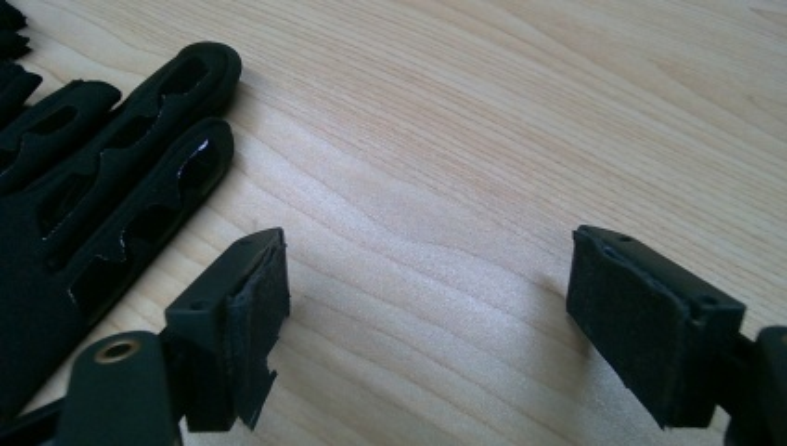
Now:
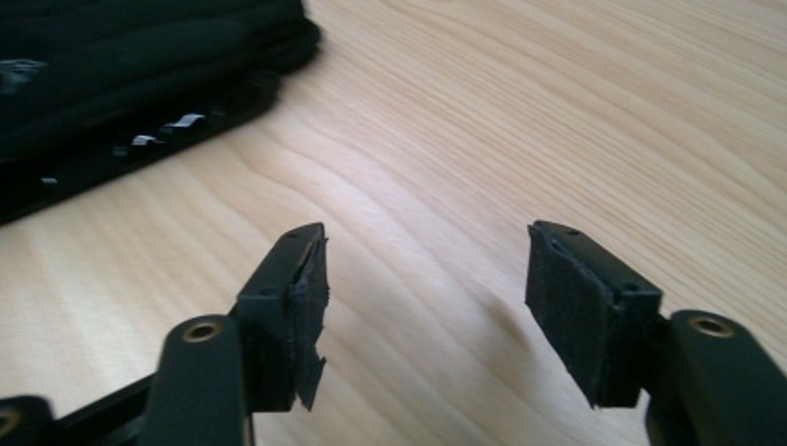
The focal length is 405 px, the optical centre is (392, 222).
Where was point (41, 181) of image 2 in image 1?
out of view
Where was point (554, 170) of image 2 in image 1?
[362, 50]
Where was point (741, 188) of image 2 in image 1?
[524, 43]
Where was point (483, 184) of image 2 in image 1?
[297, 70]
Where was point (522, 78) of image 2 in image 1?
out of view
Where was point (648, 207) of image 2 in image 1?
[444, 67]
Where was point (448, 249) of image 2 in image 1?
[262, 124]
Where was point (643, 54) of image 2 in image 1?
out of view
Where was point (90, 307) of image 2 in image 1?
out of view
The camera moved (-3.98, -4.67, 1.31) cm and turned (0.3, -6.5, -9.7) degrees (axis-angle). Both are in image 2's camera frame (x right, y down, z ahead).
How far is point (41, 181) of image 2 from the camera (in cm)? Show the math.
Same point in image 1: out of view, so can't triangulate
Estimated depth ~ 13.2 cm
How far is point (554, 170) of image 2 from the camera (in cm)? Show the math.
Same point in image 1: (362, 50)
Lens distortion: small
Without the rotation = (362, 50) rotated by (-0.3, 6.5, 9.7) degrees = (437, 53)
Parallax in x = 437 - 554 = -117 px
Pixels from centre = 437 - 392 = 45 px
Depth = (focal length * move right - pixels from centre * move ahead) / parallax = (405 * (-3.98) - 45 * 1.31) / (-117) = (-1611.9 - 58.95) / (-117) = -1670.85 / (-117) = 14.3 cm
